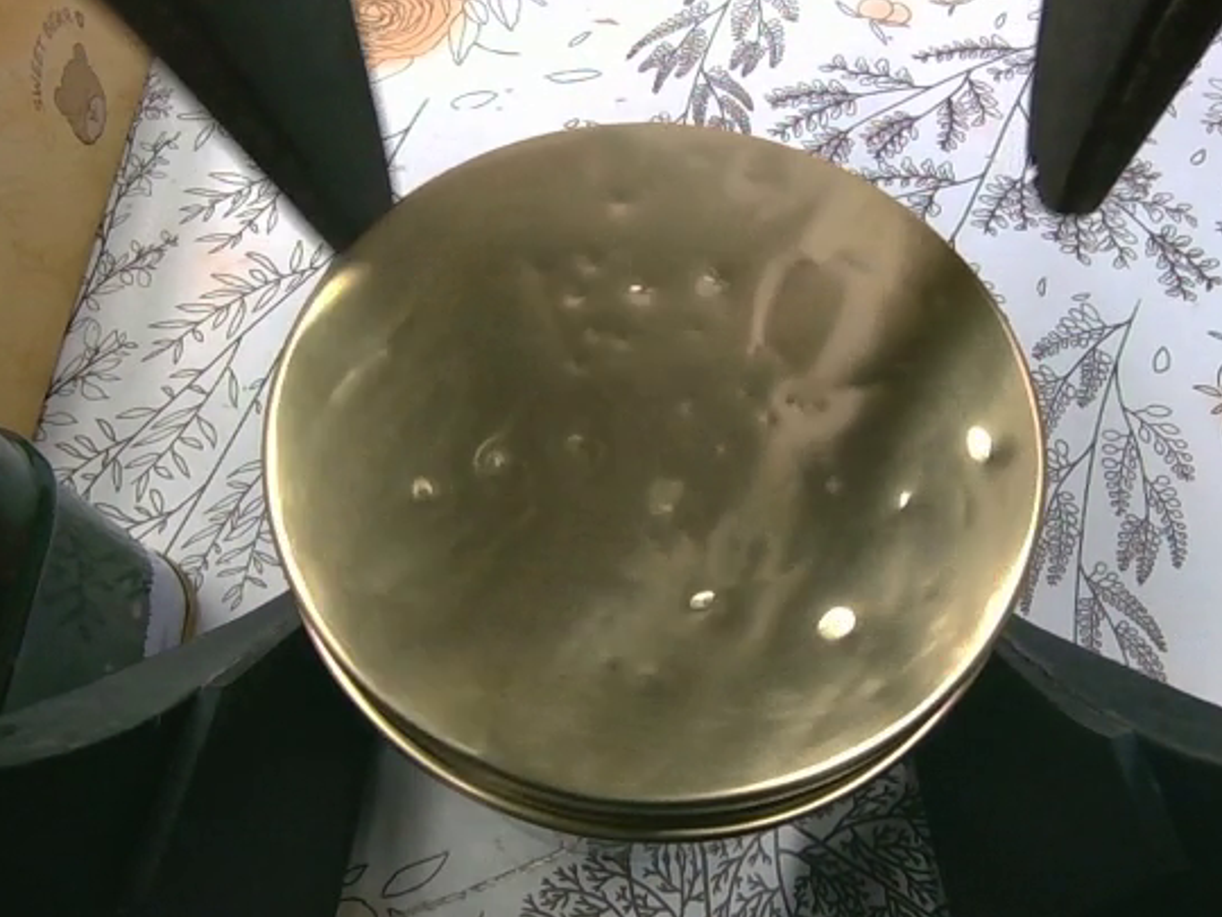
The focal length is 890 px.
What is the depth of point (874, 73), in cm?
21.4
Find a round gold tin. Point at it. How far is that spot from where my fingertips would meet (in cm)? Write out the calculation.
Where the fingertips would meet: pixel (641, 573), depth ≈ 14.9 cm
Round gold tin: pixel (655, 447), depth ≈ 9.0 cm
Forward = object depth - fingertip depth = 9.0 - 14.9 = -5.9 cm
Right of the fingertips ≈ 0.2 cm
Down from the fingertips ≈ -2.0 cm
Total distance = sqrt(forward^2 + right^2 + down^2) = sqrt((-5.9)^2 + 0.2^2 + (-2.0)^2) = 6.2 cm
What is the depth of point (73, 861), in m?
0.065
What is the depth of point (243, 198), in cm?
19.4
